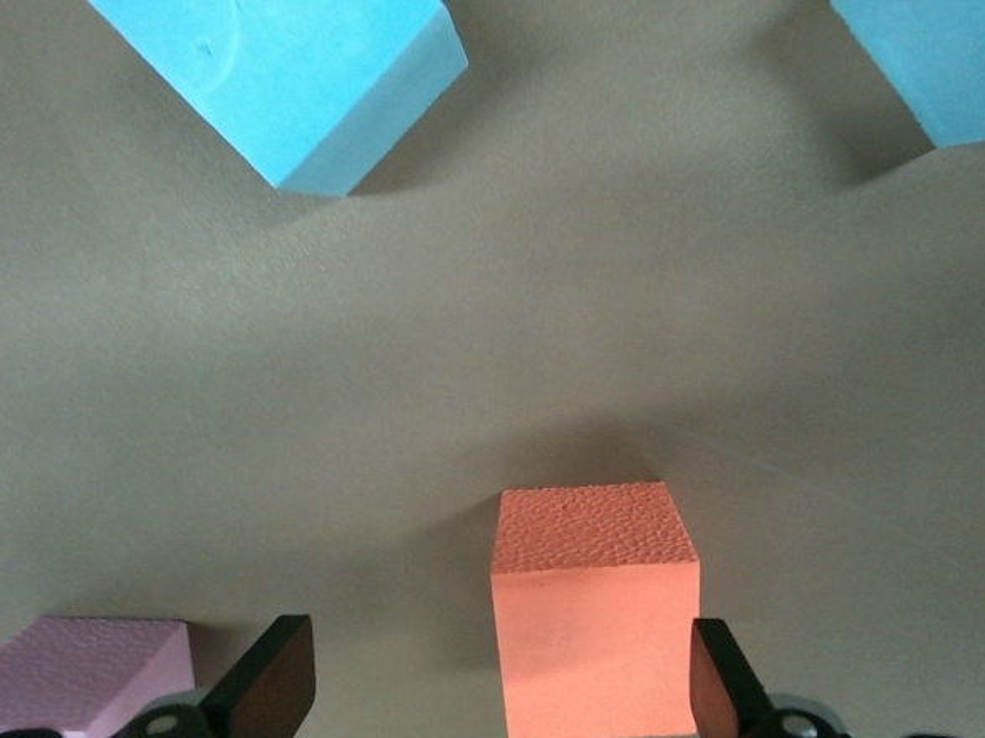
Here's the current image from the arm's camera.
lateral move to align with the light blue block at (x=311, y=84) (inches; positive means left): +1.7
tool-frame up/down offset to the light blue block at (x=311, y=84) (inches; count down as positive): -5.4
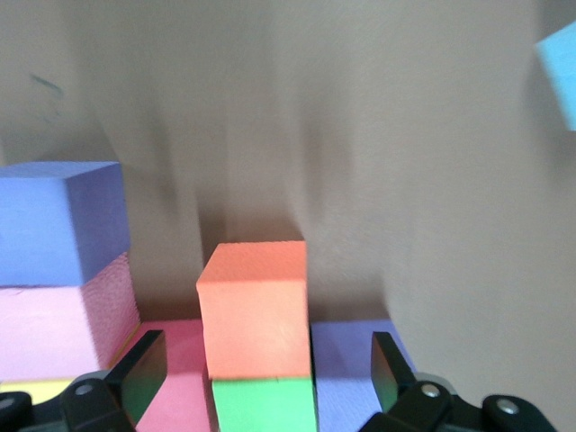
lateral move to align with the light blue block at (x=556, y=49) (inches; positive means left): -6.4
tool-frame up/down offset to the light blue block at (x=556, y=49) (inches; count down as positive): -6.2
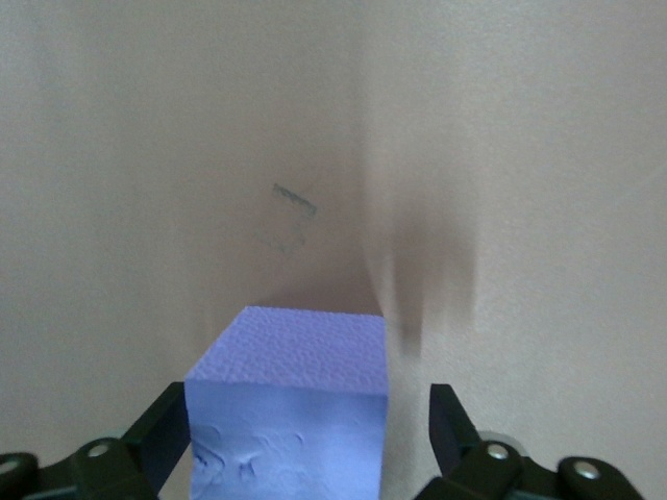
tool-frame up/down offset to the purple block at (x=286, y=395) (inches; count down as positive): -1.1
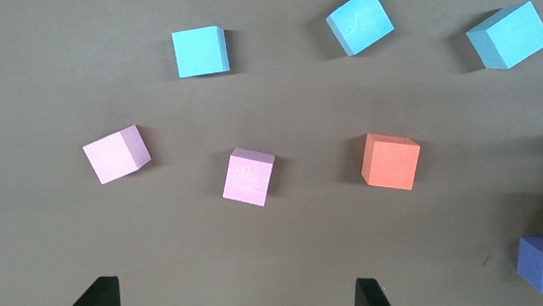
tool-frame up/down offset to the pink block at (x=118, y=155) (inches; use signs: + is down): -0.8
